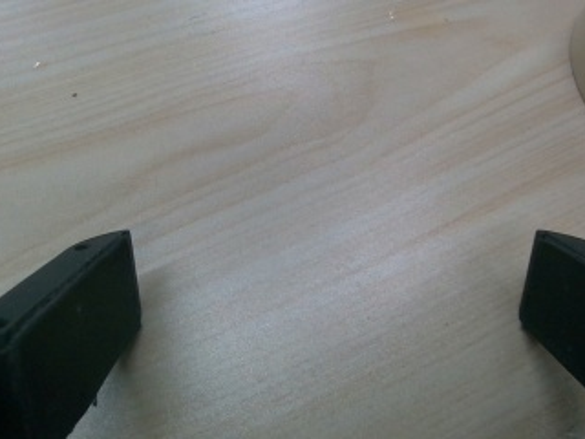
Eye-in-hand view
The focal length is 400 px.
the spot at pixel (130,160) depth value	13.2 centimetres
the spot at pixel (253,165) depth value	13.3 centimetres
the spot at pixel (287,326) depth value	11.1 centimetres
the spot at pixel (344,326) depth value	11.2 centimetres
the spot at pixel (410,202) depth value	12.9 centimetres
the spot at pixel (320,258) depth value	12.0 centimetres
